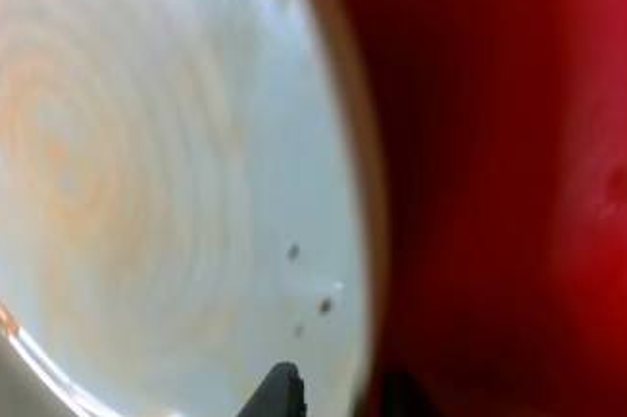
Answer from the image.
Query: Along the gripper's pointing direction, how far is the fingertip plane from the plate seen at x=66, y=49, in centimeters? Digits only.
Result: 5.8
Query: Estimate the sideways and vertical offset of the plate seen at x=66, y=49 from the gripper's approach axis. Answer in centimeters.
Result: left by 5.8, then up by 3.8
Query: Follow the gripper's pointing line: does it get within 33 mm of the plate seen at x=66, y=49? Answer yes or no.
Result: no
